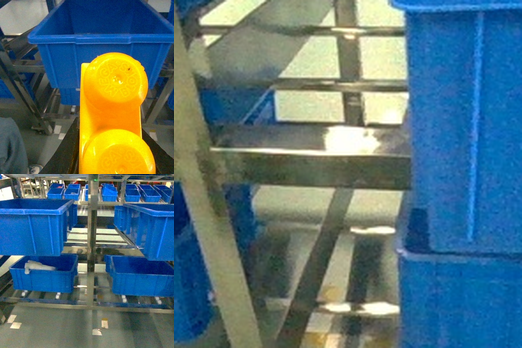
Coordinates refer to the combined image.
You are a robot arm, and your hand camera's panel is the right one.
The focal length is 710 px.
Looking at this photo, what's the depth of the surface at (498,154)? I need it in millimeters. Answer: 403 millimeters
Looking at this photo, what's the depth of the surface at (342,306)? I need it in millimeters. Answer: 1121 millimeters
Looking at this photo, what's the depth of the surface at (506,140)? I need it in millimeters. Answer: 397 millimeters
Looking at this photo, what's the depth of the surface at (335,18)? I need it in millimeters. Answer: 1124 millimeters
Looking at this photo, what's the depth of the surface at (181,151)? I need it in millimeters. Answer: 614 millimeters
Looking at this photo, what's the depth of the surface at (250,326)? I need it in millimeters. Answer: 765 millimeters
